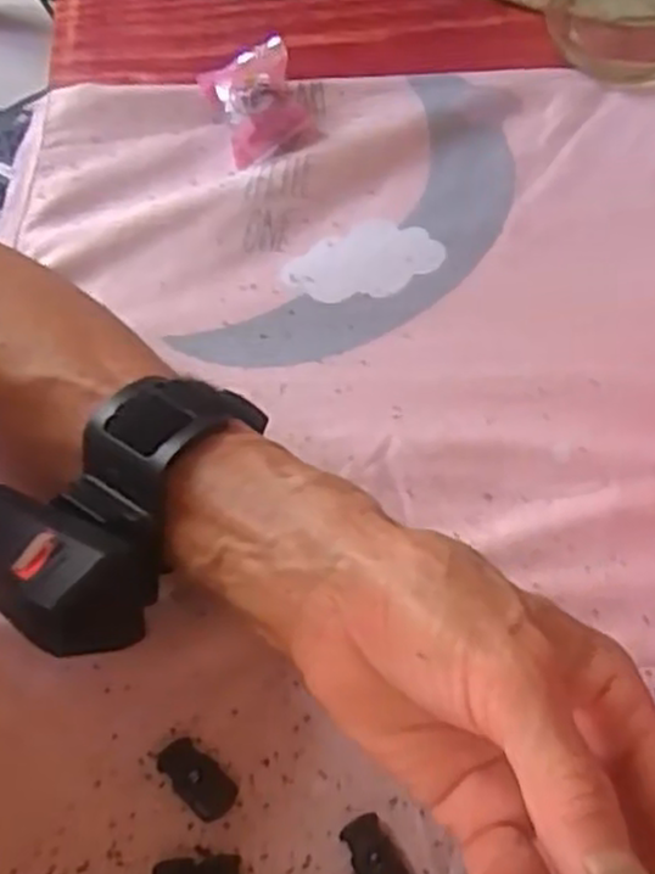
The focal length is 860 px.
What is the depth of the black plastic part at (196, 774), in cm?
28.1
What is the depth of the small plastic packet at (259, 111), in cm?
39.9
